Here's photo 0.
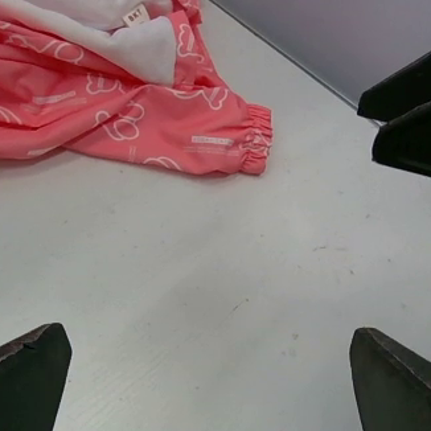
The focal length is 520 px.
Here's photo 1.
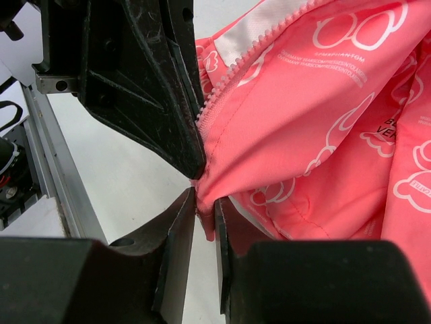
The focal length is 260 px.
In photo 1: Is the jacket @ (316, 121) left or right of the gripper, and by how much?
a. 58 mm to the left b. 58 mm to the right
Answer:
b
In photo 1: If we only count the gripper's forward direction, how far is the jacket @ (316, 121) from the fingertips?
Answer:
21 mm
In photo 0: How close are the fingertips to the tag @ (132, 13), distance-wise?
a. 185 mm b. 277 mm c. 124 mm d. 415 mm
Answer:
d
